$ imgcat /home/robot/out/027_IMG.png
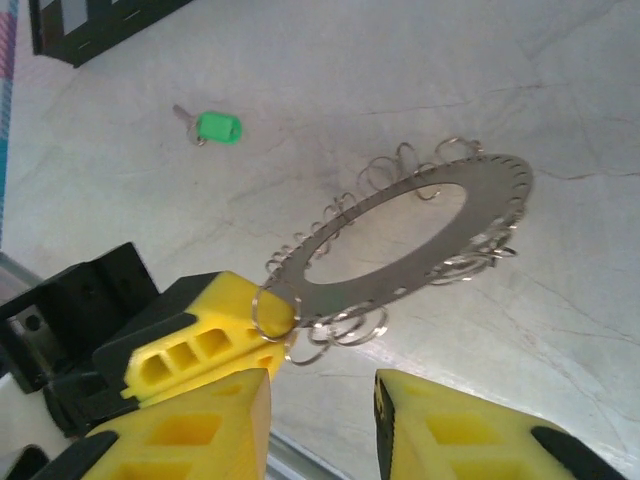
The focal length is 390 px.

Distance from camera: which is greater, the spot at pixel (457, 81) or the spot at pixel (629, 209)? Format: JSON {"estimate": "spot at pixel (457, 81)"}
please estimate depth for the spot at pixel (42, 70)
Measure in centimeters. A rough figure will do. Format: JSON {"estimate_cm": 48}
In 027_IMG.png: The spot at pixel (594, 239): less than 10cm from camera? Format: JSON {"estimate": false}
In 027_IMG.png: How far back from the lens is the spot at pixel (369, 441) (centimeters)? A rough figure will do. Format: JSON {"estimate_cm": 27}
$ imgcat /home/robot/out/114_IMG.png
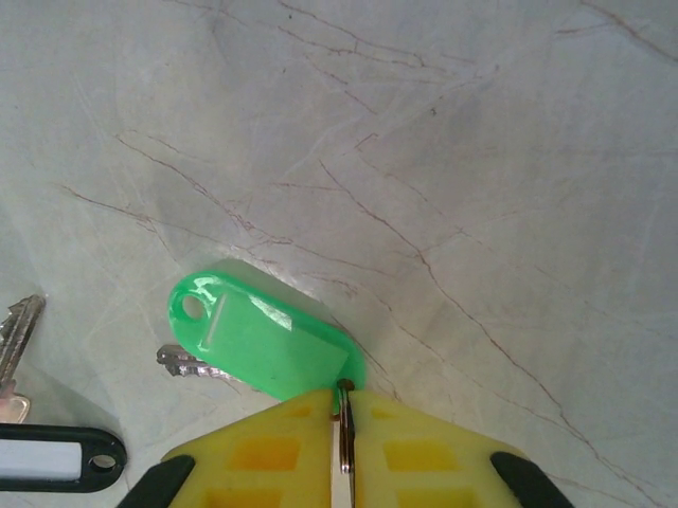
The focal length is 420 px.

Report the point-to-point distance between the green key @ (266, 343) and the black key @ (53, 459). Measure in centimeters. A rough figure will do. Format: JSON {"estimate_cm": 8}
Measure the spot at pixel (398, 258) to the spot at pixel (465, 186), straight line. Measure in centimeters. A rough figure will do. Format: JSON {"estimate_cm": 2}
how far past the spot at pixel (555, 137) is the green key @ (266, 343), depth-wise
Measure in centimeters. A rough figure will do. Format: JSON {"estimate_cm": 2}
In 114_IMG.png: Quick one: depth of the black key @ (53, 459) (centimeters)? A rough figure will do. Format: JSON {"estimate_cm": 12}
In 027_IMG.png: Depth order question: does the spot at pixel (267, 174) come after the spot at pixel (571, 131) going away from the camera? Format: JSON {"estimate": true}
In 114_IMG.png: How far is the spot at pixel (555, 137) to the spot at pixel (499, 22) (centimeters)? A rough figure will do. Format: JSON {"estimate_cm": 2}
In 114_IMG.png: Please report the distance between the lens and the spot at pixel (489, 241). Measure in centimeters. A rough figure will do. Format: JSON {"estimate_cm": 8}
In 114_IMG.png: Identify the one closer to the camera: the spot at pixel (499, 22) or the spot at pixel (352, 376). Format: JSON {"estimate": "spot at pixel (499, 22)"}
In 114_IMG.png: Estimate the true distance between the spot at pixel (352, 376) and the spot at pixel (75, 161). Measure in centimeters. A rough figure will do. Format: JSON {"estimate_cm": 9}
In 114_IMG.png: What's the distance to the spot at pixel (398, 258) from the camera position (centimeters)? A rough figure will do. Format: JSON {"estimate_cm": 9}
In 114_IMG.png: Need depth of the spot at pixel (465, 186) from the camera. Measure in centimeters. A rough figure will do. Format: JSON {"estimate_cm": 8}
